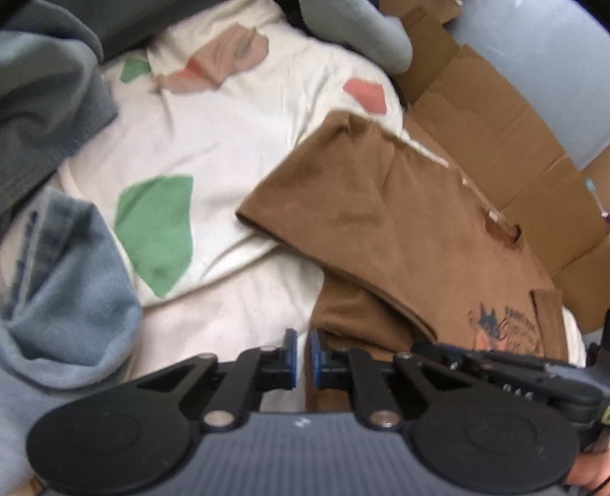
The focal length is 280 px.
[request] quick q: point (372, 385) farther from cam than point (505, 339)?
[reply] no
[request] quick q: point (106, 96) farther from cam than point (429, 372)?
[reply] yes
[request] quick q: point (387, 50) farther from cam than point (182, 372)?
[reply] yes
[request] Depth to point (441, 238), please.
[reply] Close to 24.6cm.
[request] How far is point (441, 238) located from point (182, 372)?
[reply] ~24.7cm
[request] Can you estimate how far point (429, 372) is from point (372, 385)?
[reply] Estimated: 2.3cm.
